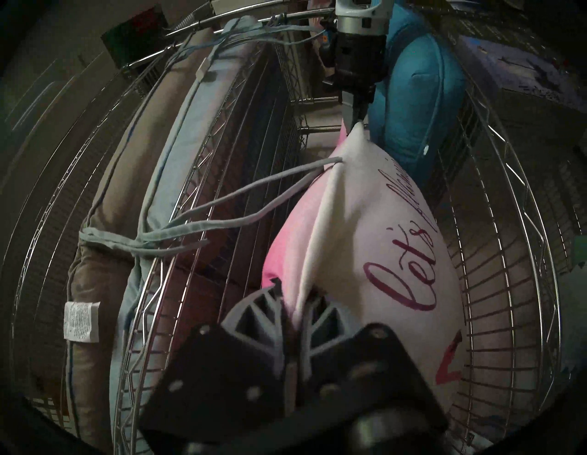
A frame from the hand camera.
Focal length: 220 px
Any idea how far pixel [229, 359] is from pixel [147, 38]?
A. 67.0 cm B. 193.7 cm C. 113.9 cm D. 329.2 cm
C

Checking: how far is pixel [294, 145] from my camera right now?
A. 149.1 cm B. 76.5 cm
B

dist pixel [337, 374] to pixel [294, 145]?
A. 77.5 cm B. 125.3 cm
A

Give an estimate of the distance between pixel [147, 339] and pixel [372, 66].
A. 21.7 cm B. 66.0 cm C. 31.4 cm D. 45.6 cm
D

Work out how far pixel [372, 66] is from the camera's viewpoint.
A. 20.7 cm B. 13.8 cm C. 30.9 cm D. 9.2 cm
C

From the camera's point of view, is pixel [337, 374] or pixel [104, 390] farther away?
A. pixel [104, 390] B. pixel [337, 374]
A

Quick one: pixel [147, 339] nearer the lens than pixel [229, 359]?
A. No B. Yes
A

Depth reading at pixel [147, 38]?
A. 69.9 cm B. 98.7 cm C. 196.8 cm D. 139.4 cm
A

